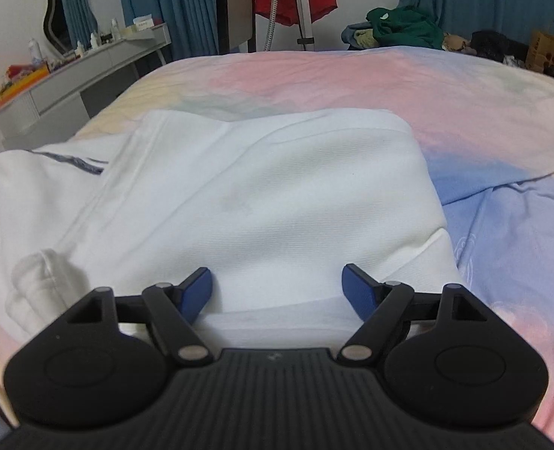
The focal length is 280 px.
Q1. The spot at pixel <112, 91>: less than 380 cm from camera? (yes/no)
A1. Yes

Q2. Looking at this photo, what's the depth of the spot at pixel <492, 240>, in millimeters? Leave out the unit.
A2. 172

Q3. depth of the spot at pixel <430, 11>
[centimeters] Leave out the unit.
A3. 99.5

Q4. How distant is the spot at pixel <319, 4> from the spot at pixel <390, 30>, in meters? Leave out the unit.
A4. 0.359

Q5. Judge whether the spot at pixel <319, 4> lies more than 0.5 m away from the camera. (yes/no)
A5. Yes

